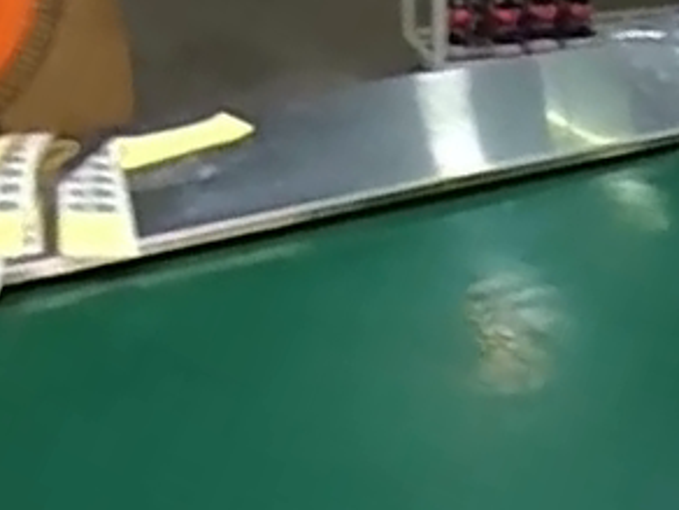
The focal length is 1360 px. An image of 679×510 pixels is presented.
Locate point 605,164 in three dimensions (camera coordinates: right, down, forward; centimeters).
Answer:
(23.3, -7.9, 117.5)

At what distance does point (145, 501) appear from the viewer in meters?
0.86

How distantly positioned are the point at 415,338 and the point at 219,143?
1.069ft

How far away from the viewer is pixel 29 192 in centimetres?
113.0

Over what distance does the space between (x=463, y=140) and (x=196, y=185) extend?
24.1cm

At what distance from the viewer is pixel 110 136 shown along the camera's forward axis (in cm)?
121.4

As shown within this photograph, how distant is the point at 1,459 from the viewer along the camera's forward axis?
0.89 metres

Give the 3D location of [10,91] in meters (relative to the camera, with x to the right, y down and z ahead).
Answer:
(-0.331, -0.166, 1.408)

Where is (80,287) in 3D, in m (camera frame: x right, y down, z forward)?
(-0.192, 0.023, 1.045)

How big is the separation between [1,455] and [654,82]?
74.5 centimetres

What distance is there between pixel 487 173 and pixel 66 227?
1.173ft

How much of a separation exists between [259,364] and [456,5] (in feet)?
6.25

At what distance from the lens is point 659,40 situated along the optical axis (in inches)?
54.81

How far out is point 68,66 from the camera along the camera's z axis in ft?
8.29

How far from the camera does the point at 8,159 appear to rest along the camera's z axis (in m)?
1.16

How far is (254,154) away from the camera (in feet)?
3.88

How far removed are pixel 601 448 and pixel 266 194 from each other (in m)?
0.40

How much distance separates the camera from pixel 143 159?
1.18 m
